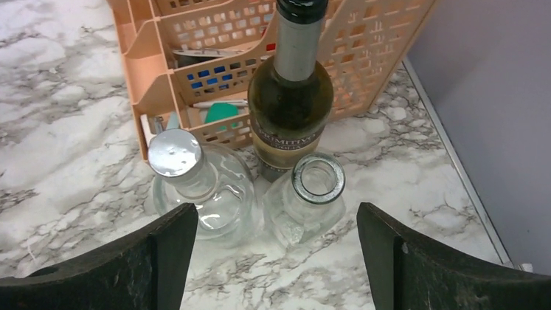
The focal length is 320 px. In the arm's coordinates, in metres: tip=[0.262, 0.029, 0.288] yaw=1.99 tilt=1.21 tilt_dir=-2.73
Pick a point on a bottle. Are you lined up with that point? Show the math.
Bottle: pixel (290, 88)
Going straight down, the gripper lands at: (279, 255)
Offset right in the image ≈ 0.008 m
Offset up in the image ≈ 0.102 m
Image right, in the arm's axes = (cos(yaw), sin(yaw)) = (cos(1.99), sin(1.99)) = (-0.407, 0.913)
Image up, in the arm's axes = (-sin(yaw), cos(yaw)) = (-0.913, -0.407)
Move = offset right × image right + offset up × image up = 0.008 × (-0.407, 0.913) + 0.102 × (-0.913, -0.407) = (-0.096, -0.034) m
New position = tip + move = (0.262, 0.029) + (-0.096, -0.034) = (0.166, -0.005) m
Distance to move = √((-0.096)² + (-0.034)²) = 0.102 m
Lined up (within 0.02 m)? 0.102 ≥ 0.02, so no
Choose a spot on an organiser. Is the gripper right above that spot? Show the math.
Organiser: pixel (167, 20)
Going straight down, the gripper lands at: (279, 255)
Offset right in the image ≈ -0.145 m
Offset up in the image ≈ 0.281 m
Image right, in the arm's axes = (cos(yaw), sin(yaw)) = (cos(1.99), sin(1.99)) = (-0.407, 0.913)
Image up, in the arm's axes = (-sin(yaw), cos(yaw)) = (-0.913, -0.407)
Move = offset right × image right + offset up × image up = -0.145 × (-0.407, 0.913) + 0.281 × (-0.913, -0.407) = (-0.198, -0.247) m
New position = tip + move = (0.262, 0.029) + (-0.198, -0.247) = (0.064, -0.218) m
Distance to move = √((-0.198)² + (-0.247)²) = 0.317 m
Lined up (within 0.02 m)? 0.317 ≥ 0.02, so no
